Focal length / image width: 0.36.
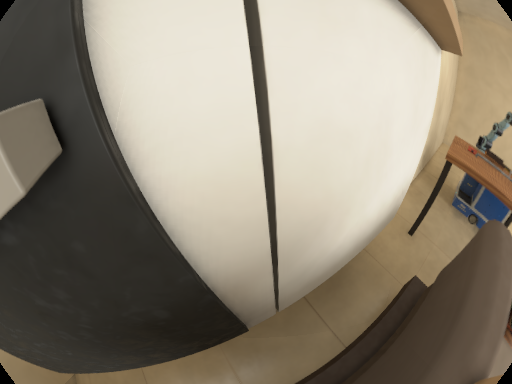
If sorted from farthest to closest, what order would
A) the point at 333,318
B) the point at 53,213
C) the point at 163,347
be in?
1. the point at 333,318
2. the point at 163,347
3. the point at 53,213

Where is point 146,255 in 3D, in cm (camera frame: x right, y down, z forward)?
(-8.6, 5.0, 12.2)

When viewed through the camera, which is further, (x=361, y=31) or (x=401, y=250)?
(x=401, y=250)

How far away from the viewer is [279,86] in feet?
0.41

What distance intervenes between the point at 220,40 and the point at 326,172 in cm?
18.1

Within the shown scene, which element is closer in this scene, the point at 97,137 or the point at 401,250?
the point at 97,137

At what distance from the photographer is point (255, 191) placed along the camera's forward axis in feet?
0.56

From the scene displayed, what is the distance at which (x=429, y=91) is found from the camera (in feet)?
0.97

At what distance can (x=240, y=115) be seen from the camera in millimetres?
125

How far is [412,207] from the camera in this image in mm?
1408

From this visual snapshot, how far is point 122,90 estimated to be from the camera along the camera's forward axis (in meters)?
0.08

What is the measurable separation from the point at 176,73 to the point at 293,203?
17.6 centimetres

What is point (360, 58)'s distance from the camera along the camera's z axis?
0.14m

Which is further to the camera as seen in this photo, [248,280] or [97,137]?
[248,280]

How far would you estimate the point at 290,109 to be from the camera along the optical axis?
0.465ft

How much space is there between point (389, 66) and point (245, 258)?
336mm

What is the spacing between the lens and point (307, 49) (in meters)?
0.12

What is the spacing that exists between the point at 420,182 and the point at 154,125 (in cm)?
262.0

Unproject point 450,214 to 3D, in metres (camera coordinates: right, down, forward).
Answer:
(2.126, 0.246, 1.212)

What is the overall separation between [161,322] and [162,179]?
0.21 metres

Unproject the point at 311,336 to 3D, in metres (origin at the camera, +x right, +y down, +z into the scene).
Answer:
(0.321, 0.835, 0.811)

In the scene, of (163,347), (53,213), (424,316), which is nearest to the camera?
(53,213)

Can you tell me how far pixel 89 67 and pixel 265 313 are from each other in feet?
1.90
